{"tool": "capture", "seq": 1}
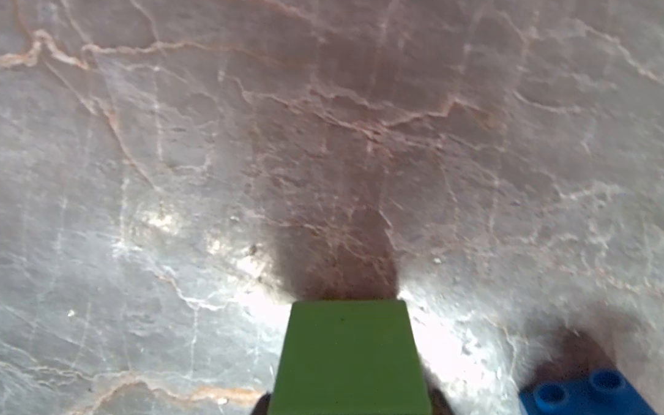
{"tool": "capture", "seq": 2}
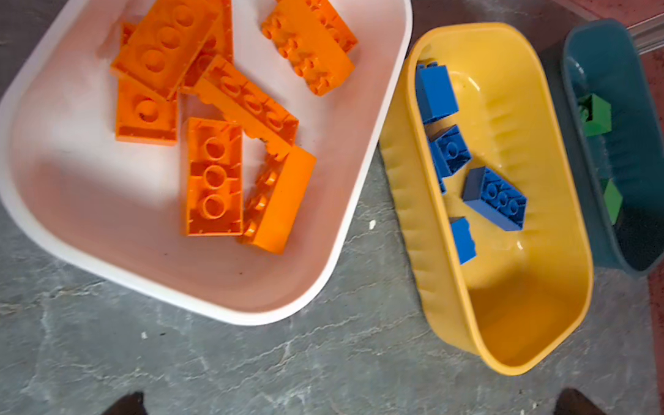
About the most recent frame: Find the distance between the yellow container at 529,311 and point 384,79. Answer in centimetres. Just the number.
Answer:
24.0
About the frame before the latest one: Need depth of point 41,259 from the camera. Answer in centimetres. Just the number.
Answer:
12.5
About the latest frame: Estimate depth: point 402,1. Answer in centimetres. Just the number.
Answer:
27.8
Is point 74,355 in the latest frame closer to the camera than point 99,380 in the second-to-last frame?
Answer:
no
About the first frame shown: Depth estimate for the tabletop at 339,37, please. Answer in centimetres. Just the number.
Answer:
10.2
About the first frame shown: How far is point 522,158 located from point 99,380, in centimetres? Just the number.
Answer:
14.2
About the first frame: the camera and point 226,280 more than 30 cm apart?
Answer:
no
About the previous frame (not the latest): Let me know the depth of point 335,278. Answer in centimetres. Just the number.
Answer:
12.3
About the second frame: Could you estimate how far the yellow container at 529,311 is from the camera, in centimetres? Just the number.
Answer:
36.8
